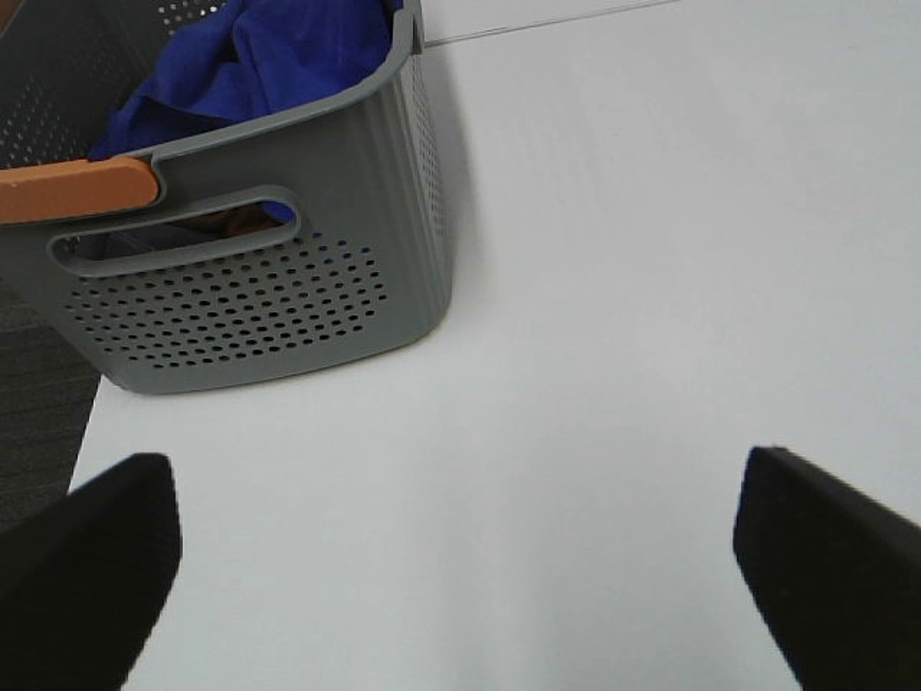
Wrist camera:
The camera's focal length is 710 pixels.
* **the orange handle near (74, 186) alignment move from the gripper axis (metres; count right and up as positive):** -0.16, +0.01
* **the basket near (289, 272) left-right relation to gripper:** left
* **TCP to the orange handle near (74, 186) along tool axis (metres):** 0.21
